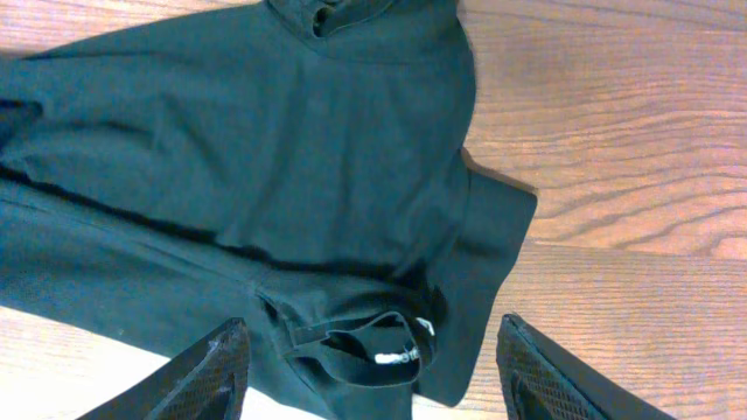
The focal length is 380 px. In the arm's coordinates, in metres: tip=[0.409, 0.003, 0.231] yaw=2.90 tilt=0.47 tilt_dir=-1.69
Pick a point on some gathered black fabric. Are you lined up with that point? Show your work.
Gathered black fabric: at (239, 182)
Spot straight below the gripper: (386, 259)
Gap right in the picture ≈ -0.135 m
Gap up in the picture ≈ 0.067 m
Picture right, in the arm's axes = (cos(yaw), sin(yaw)) = (cos(2.90), sin(2.90)) = (-0.971, 0.239)
Picture up, in the arm's axes = (-sin(yaw), cos(yaw)) = (-0.239, -0.971)
Move = gap right × picture right + gap up × picture up = -0.135 × (-0.971, 0.239) + 0.067 × (-0.239, -0.971) = (0.115, -0.097) m
New position = tip + move = (0.409, 0.003) + (0.115, -0.097) = (0.524, -0.094) m
Distance to move = √(0.115² + (-0.097)²) = 0.150 m
Lined up (within 0.02 m)? 0.150 ≥ 0.02, so no
